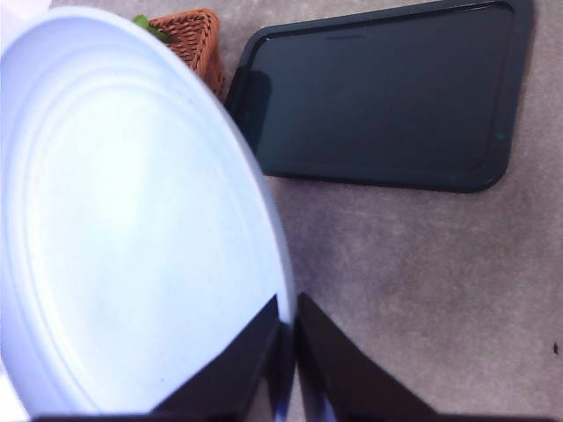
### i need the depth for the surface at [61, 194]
18.6 centimetres.

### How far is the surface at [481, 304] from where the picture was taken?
24.4 centimetres.

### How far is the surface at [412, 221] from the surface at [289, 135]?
13.9 centimetres.

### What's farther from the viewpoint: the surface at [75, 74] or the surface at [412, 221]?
The surface at [412, 221].

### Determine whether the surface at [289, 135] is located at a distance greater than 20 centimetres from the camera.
Yes.

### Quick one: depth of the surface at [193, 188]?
14.5 centimetres.

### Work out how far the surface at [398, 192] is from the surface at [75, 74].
21.9 centimetres.

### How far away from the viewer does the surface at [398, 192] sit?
29.6 centimetres.

